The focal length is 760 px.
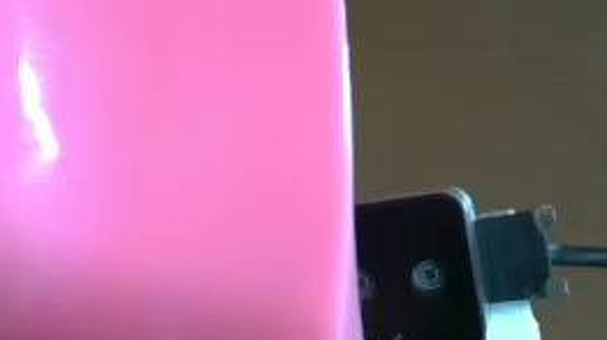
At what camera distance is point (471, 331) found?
184 millimetres

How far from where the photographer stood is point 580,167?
31.64 inches

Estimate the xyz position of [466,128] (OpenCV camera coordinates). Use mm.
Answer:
(182, -47, 823)

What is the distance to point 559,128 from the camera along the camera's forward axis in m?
0.806

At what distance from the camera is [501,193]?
0.822 meters

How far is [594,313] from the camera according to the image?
2.684 ft

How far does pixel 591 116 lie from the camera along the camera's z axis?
0.799 m

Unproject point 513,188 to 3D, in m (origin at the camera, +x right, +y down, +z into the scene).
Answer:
(0.233, 0.020, 0.818)

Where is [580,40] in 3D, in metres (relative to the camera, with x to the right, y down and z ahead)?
(0.306, -0.143, 0.799)

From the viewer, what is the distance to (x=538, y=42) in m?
0.806

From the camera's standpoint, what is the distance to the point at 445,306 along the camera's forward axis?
0.612ft

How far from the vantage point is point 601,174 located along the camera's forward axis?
800 mm
